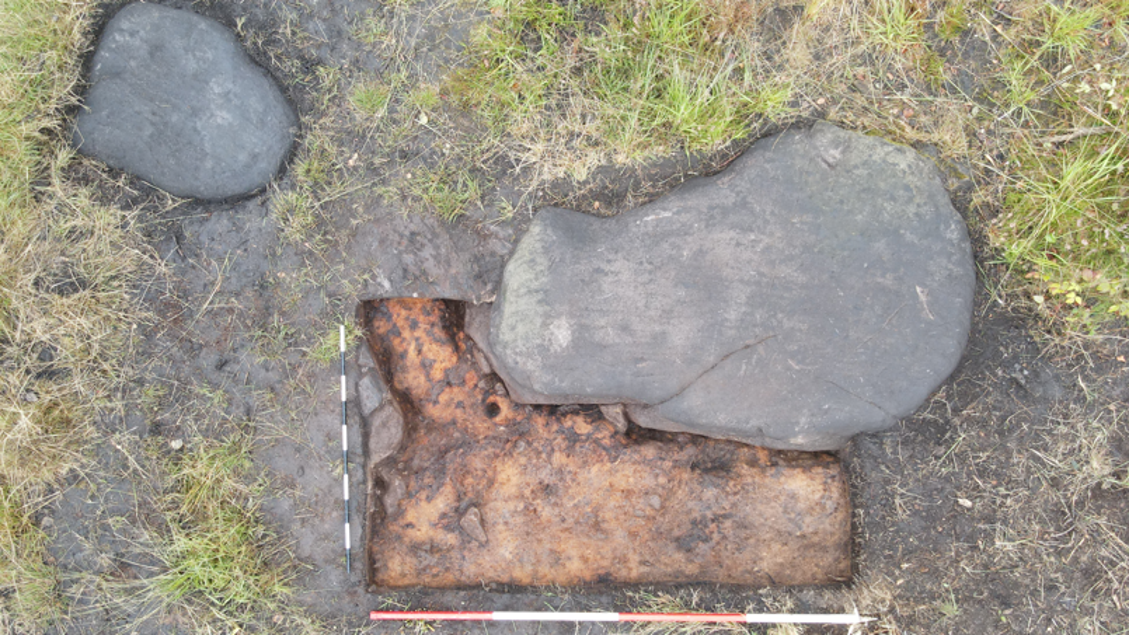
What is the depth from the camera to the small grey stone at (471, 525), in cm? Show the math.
Edge pixels: (471, 506), (483, 544)
Physical span across the view ~ 16.6 cm
Span in pixels = sqrt((483 - 471)**2 + (544 - 506)**2) = 40 px
Focal length ~ 610 px
Depth = focal length * physical span / span in pixels = 610 * 16.6 / 40 = 253.2 cm
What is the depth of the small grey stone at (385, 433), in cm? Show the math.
Edge pixels: (390, 401), (371, 466)
Physical span across the view ~ 28.2 cm
Span in pixels = sqrt((390 - 371)**2 + (466 - 401)**2) = 68 px
Depth = focal length * physical span / span in pixels = 610 * 28.2 / 68 = 253.0 cm
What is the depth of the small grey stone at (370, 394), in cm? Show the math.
Edge pixels: (368, 373), (374, 410)
Physical span across the view ~ 15.5 cm
Span in pixels = sqrt((374 - 368)**2 + (410 - 373)**2) = 37 px
Depth = focal length * physical span / span in pixels = 610 * 15.5 / 37 = 255.5 cm
